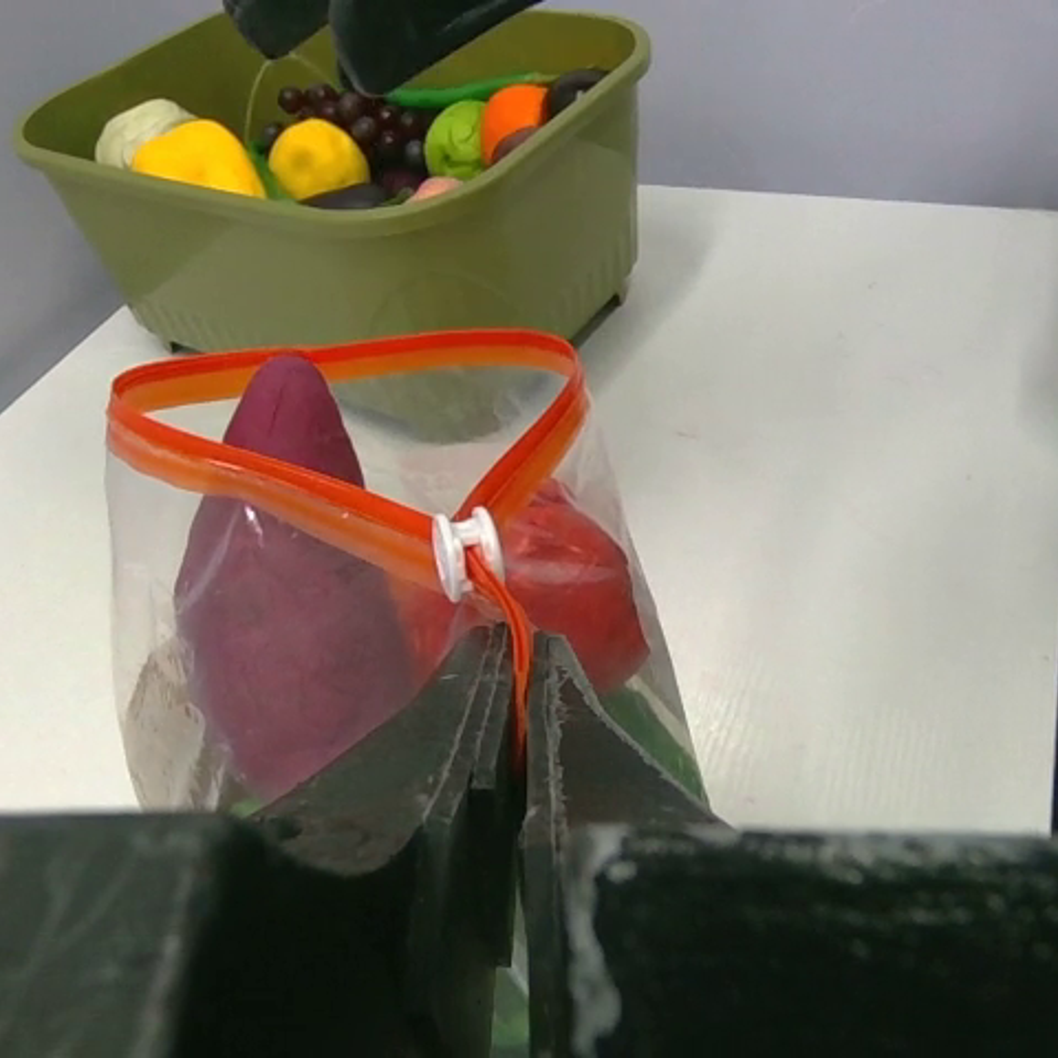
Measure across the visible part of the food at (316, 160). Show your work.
True span: about 5.2 cm
Edge pixels: (306, 122), (325, 190)
Apparent span = sqrt((325 - 306)^2 + (190 - 122)^2) = 71 px
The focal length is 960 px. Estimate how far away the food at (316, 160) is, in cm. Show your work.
Depth = focal length * true span / apparent span = 960 * 5.2 / 71 = 70.3 cm
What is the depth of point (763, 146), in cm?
78.5
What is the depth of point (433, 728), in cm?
10.1
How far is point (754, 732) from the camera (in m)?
0.432
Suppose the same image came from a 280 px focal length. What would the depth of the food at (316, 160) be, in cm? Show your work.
Depth = focal length * true span / apparent span = 280 * 5.2 / 71 = 20.5 cm
